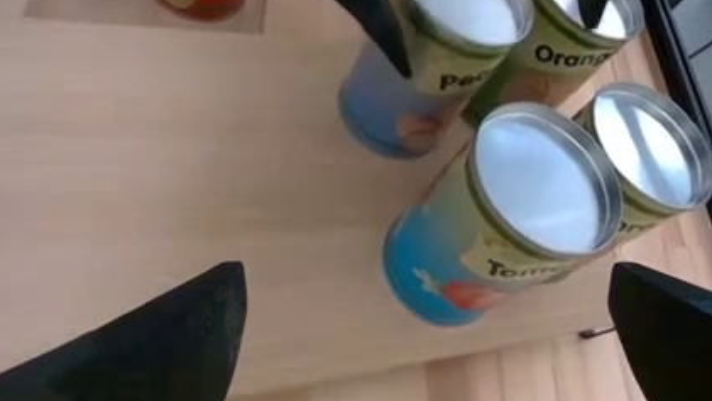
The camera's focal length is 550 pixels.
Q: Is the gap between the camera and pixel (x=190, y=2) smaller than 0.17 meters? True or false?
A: False.
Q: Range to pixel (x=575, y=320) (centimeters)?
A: Pixel (x=575, y=320) sits 31.0 centimeters from the camera.
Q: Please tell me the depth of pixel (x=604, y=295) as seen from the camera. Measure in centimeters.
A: Pixel (x=604, y=295) is at a depth of 32.4 centimeters.
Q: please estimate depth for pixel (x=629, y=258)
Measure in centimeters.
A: Pixel (x=629, y=258) has a depth from the camera of 40.2 centimeters.
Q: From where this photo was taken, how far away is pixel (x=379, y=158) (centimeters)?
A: Pixel (x=379, y=158) appears at a camera distance of 31.5 centimeters.
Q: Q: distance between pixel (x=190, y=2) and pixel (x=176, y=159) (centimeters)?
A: The Euclidean distance from pixel (x=190, y=2) to pixel (x=176, y=159) measures 14.5 centimeters.
